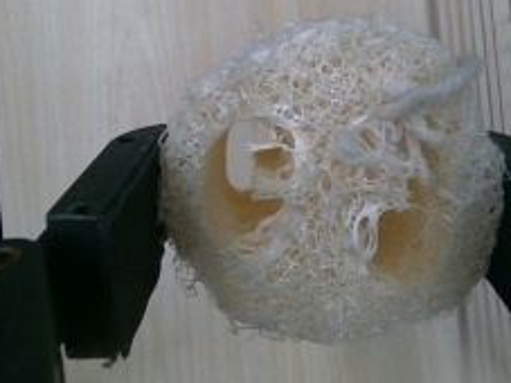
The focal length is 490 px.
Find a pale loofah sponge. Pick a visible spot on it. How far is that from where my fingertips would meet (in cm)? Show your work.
Where the fingertips would meet: pixel (305, 149), depth ≈ 11.2 cm
Pale loofah sponge: pixel (332, 161), depth ≈ 7.0 cm
Forward = object depth - fingertip depth = 7.0 - 11.2 = -4.2 cm
Right of the fingertips ≈ 0.0 cm
Down from the fingertips ≈ -0.1 cm
Distance = sqrt(forward^2 + right^2 + down^2) = sqrt((-4.2)^2 + 0.0^2 + (-0.1)^2) = 4.2 cm
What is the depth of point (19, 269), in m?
0.061
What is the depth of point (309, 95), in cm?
6.8
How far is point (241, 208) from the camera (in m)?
0.077
